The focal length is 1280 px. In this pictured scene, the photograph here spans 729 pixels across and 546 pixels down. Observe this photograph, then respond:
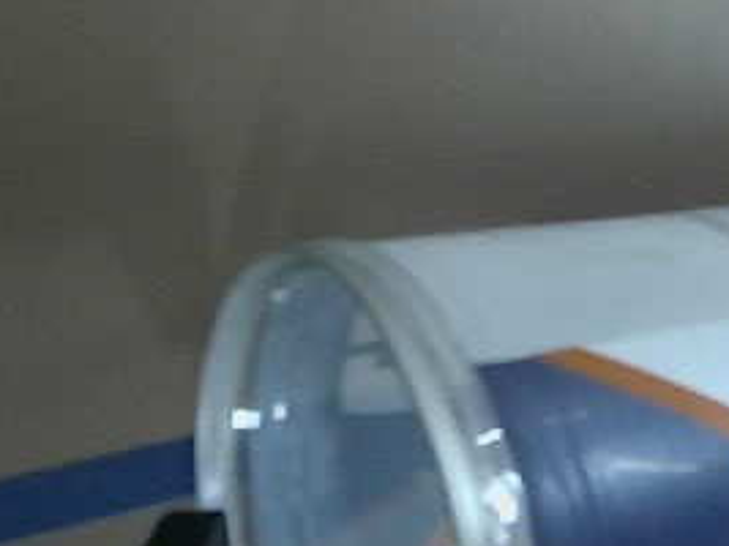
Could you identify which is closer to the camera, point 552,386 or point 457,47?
point 552,386

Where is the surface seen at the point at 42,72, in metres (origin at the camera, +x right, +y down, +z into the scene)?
(-0.039, -0.025, 0.161)

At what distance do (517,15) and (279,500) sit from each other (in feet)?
0.256

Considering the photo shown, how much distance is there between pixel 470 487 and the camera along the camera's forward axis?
0.418 feet

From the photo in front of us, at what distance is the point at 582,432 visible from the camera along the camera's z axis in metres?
0.133

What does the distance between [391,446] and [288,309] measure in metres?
0.022

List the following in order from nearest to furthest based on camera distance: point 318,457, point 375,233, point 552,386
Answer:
point 552,386 < point 318,457 < point 375,233

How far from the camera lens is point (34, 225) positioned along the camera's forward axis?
0.168 metres

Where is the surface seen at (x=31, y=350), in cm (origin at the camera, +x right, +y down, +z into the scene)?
(-4.3, 1.0, 17.4)

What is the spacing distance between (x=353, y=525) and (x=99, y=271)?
1.87 inches

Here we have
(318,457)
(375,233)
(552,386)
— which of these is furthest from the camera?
(375,233)

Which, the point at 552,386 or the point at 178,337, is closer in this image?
the point at 552,386

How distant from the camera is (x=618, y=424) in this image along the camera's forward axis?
135 millimetres

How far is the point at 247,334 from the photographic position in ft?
0.561

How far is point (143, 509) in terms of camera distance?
19.1 cm

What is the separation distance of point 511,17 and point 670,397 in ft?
0.236

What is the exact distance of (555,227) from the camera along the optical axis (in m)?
0.165

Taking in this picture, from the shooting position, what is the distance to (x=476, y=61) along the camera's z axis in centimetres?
18.8

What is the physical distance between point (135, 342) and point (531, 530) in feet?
0.240

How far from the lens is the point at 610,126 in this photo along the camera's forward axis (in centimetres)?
20.4

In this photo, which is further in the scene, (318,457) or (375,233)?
(375,233)

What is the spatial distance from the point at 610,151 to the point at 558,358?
0.251ft

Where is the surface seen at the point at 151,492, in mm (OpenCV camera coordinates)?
(-30, 32, 191)
